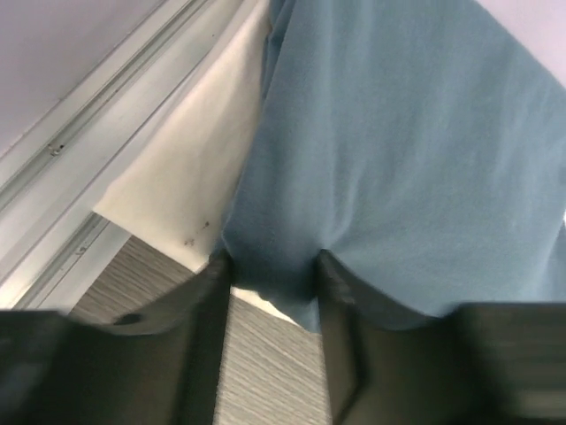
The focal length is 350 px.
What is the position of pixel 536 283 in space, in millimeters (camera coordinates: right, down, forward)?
(161, 44, 219)

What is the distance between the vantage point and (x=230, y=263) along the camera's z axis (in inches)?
5.23

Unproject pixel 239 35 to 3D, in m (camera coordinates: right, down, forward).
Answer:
(-0.022, -0.086, 0.167)

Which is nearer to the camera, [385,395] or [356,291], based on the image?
[385,395]

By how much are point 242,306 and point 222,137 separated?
87 mm

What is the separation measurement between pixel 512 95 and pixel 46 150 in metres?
0.265

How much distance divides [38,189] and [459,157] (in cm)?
22.6

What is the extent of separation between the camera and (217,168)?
159 mm

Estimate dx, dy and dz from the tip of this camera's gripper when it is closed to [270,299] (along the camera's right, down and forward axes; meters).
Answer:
(-0.003, 0.020, 0.006)

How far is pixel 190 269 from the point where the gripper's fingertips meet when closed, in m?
0.040

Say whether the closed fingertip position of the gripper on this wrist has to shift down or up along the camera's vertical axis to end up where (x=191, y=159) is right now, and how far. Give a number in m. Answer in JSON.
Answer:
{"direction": "up", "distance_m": 0.042}

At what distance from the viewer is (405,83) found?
0.594 feet

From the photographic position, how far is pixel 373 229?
173 mm

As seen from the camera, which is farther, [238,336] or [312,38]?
[238,336]

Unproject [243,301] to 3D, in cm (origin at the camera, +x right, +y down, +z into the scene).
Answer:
(-2.1, 4.6, 18.3)

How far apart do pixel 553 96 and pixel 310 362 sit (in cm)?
22.6

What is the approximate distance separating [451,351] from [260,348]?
0.536 feet

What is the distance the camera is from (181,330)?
6.7 cm

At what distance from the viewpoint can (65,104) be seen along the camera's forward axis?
7.26 inches

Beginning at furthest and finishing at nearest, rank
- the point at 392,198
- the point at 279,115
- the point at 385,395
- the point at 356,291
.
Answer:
1. the point at 392,198
2. the point at 279,115
3. the point at 356,291
4. the point at 385,395

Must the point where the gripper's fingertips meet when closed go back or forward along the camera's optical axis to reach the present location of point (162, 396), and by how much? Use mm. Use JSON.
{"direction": "back", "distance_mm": 89}

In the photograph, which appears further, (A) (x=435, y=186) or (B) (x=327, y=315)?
(A) (x=435, y=186)

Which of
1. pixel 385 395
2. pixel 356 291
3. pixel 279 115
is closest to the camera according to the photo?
pixel 385 395

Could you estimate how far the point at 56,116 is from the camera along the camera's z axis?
0.182 m

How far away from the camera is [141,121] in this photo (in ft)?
0.654

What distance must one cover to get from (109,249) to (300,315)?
9.2 cm

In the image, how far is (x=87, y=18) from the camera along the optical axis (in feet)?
0.616
